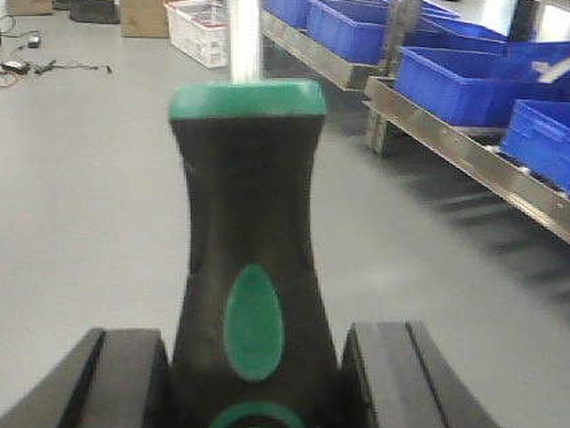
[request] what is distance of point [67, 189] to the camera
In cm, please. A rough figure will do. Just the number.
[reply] 225
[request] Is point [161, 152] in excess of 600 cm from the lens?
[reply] no
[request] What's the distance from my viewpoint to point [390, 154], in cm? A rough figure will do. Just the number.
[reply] 274
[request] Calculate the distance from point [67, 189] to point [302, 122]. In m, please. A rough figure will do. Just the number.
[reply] 2.28
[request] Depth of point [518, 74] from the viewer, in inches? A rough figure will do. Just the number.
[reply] 97
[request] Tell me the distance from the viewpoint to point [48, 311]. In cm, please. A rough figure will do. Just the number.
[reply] 172
